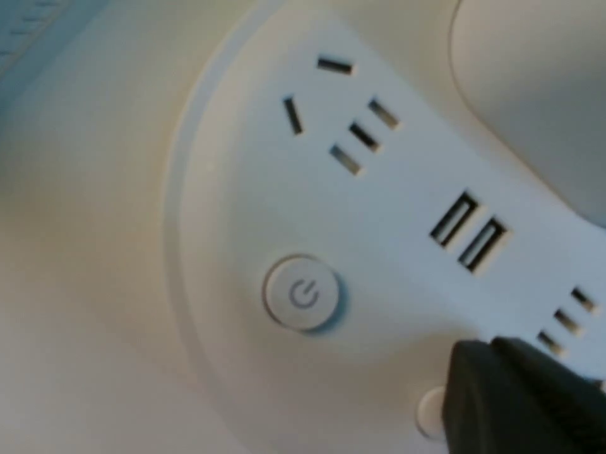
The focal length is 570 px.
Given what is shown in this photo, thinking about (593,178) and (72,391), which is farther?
(72,391)

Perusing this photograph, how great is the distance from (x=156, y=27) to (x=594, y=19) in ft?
0.324

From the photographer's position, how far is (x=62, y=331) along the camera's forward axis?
13.9 centimetres

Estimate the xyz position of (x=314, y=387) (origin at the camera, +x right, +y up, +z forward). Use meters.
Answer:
(0.002, -0.034, 0.121)

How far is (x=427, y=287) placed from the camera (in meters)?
0.125

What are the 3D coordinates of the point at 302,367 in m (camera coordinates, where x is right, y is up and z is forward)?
(0.000, -0.030, 0.120)

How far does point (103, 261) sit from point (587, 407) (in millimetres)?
108

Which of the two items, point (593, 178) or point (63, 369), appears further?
point (63, 369)

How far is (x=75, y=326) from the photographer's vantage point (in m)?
0.140

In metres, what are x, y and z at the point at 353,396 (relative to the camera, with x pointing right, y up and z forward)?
(0.011, -0.036, 0.122)

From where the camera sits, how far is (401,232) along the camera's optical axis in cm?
12.3

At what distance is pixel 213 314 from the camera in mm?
117

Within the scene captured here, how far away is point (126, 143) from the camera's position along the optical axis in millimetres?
141

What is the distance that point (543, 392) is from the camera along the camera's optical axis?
0.092 metres

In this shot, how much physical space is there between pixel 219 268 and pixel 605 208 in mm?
81

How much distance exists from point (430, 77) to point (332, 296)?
51 mm

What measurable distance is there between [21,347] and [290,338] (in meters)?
0.069

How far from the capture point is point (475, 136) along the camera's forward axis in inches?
4.98

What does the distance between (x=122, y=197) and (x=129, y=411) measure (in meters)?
0.054

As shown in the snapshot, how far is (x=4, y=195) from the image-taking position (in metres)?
0.136
